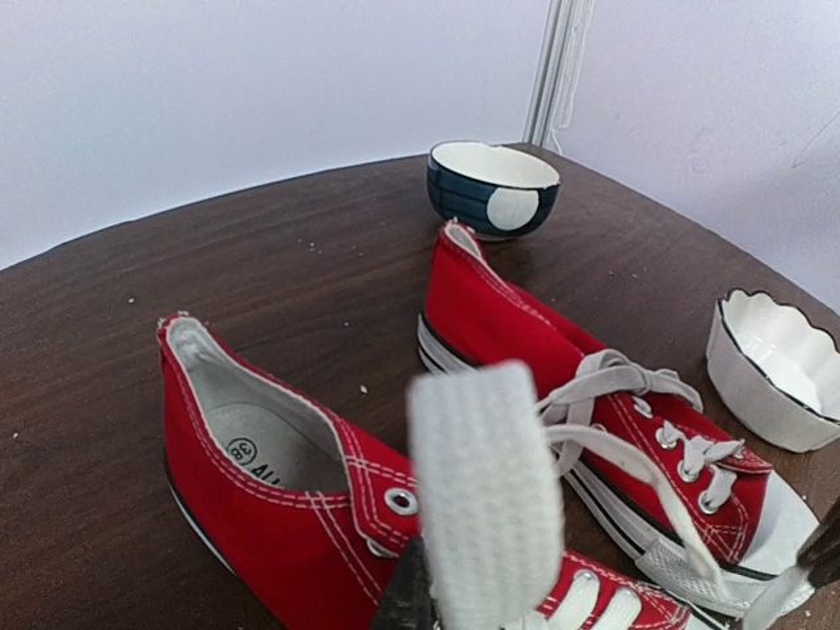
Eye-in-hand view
In the camera picture, the vertical way to aim at the bowl at <496, 189> is up.
The off-center distance of the shoe at <479, 320> from the gripper centerline is two centimetres to the right.
Taken left-right from the claw, the insole at <255, 436> is located six centimetres to the left.
